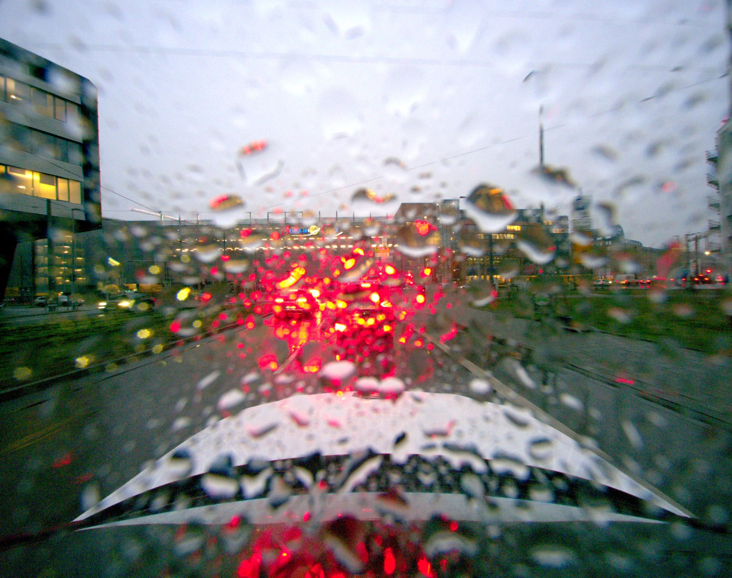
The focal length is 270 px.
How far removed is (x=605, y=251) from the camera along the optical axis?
295 inches

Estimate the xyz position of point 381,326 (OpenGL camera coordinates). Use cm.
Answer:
(31, -115, -819)

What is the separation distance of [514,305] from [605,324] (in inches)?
288

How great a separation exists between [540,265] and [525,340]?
8.31 ft

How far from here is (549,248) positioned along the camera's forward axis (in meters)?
8.10

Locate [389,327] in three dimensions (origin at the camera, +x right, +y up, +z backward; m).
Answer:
(0.56, -1.20, -8.32)

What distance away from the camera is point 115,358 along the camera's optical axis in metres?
5.74

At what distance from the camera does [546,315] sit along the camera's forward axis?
10288 millimetres

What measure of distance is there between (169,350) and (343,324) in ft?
14.9

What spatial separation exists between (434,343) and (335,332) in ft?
9.40

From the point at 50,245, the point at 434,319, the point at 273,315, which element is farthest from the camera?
the point at 50,245

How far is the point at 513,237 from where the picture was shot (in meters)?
8.46

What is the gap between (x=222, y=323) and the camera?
37.3ft

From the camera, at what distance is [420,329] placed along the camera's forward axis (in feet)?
32.7

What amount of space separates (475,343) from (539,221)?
164 inches

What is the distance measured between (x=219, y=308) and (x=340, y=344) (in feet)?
58.1

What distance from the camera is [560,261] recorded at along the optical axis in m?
8.03

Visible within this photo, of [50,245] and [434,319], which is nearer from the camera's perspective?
[434,319]

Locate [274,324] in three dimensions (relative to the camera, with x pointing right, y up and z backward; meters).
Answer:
(-4.89, -1.86, -13.87)

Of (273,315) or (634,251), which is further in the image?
(273,315)

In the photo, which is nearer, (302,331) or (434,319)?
(434,319)

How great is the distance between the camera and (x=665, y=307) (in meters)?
12.0

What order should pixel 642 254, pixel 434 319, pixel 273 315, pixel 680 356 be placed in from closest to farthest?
pixel 680 356
pixel 642 254
pixel 434 319
pixel 273 315
